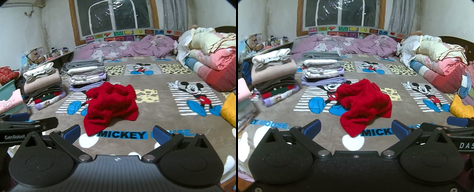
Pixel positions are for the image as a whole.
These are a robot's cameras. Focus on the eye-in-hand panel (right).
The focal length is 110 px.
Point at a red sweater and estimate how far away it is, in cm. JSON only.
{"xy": [363, 102], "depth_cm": 33.1}
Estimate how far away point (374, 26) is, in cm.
164.8
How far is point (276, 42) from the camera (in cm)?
128.4
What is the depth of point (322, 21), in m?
1.462
